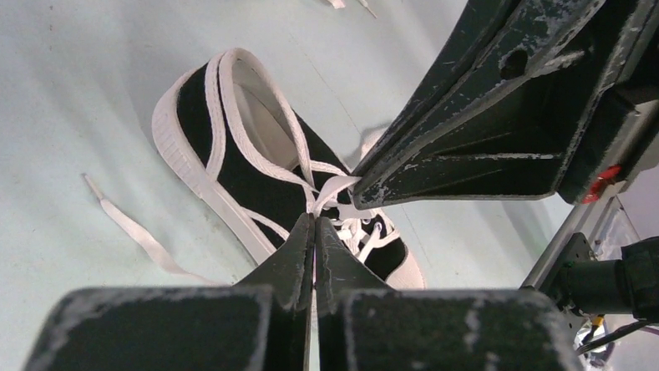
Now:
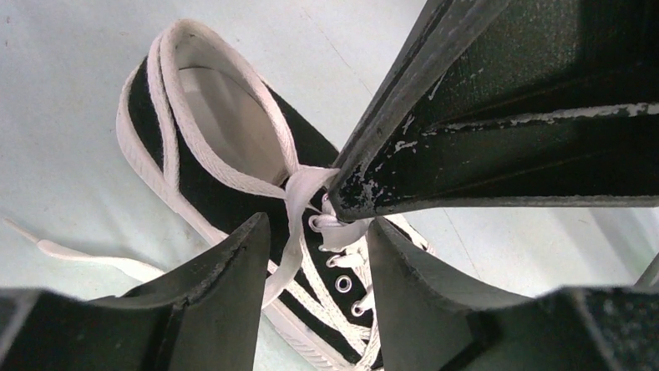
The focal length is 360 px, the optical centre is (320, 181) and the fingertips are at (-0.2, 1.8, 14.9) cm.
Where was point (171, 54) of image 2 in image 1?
[230, 73]
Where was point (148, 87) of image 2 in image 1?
[204, 96]
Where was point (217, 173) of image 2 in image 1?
[257, 164]
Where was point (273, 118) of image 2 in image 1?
[292, 125]
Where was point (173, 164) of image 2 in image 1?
[218, 156]
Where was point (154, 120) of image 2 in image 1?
[206, 122]
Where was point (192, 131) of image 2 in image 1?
[241, 131]
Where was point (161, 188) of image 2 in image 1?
[195, 177]
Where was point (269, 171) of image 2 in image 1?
[282, 161]
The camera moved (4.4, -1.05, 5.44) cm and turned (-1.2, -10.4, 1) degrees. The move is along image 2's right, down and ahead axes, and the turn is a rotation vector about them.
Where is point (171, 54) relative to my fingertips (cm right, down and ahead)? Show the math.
Match in image 1: (230, 73)
Lens distortion: small
Without the rotation = (230, 73) rotated by (1.2, 10.4, -1) degrees = (295, 69)
Disparity in x = 295 - 171 = 124 px
Pixels from centre = 295 - 320 = -25 px
Depth = (focal length * move right - pixels from centre * move ahead) / disparity = (360 * 4.4 - (-25) * 5.44) / 124 = (1584 - (-136)) / 124 = 1720 / 124 = 13.9 cm
Right of the camera = (x - centre x) * depth / focal length = (171 - 320) * 13.9 / 360 = -5.8 cm
Down from the camera = (y - centre y) * depth / focal length = (54 - 181) * 13.9 / 360 = -4.9 cm
From the fingertips = (right, down, depth) - fingertips = (-5.8, -4.9, 13.9) - (-0.2, 1.8, 14.9) = (-5.6, -6.7, -1.0) cm
Is that point where the fingertips would close? no
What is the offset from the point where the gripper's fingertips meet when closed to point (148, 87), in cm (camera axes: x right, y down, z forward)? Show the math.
Match in image 1: (204, 96)
Lens distortion: small
Without the rotation = (204, 96) rotated by (1.2, 10.4, -1) degrees = (271, 93)
Disparity in x = 271 - 148 = 123 px
Pixels from centre = 271 - 320 = -49 px
Depth = (focal length * move right - pixels from centre * move ahead) / disparity = (360 * 4.4 - (-49) * 5.44) / 123 = (1584 - (-266.56)) / 123 = 1850.56 / 123 = 15.0 cm
Right of the camera = (x - centre x) * depth / focal length = (148 - 320) * 15.0 / 360 = -7.2 cm
Down from the camera = (y - centre y) * depth / focal length = (87 - 181) * 15.0 / 360 = -3.9 cm
From the fingertips = (right, down, depth) - fingertips = (-7.2, -3.9, 15.0) - (-0.2, 1.8, 14.9) = (-7.0, -5.7, 0.1) cm
Is that point where the fingertips would close? no
